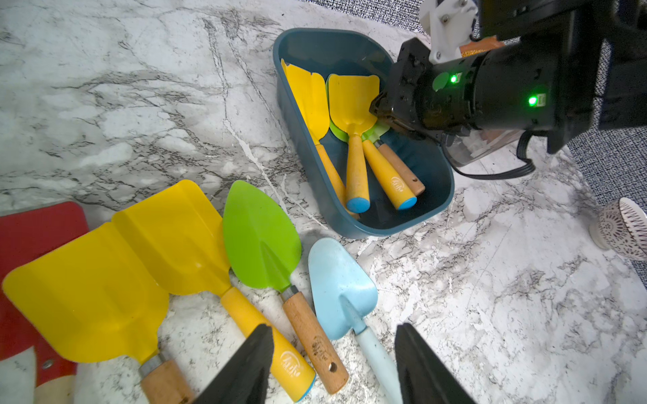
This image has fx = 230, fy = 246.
In the pointing direction, the distance still to close between the jaws and the light blue shovel at (339, 286) is eleven centimetres.
